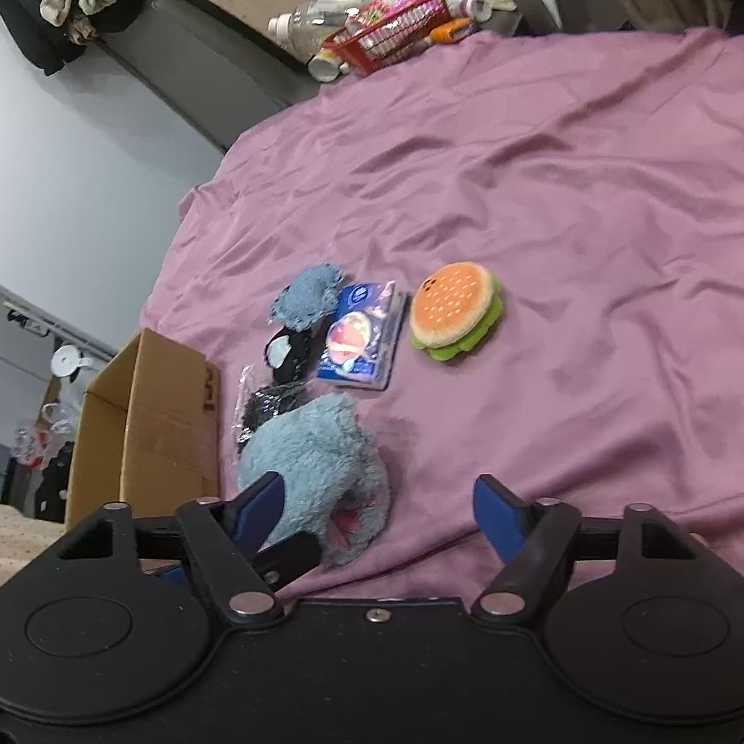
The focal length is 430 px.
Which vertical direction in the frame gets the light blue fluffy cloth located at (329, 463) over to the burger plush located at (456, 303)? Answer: Up.
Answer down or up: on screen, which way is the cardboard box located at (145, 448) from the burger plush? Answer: Down.
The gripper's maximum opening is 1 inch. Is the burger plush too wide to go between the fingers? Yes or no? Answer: Yes.
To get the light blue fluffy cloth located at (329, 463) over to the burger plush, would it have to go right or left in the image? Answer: Right.
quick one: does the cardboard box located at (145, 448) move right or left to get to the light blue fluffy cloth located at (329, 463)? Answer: Right.
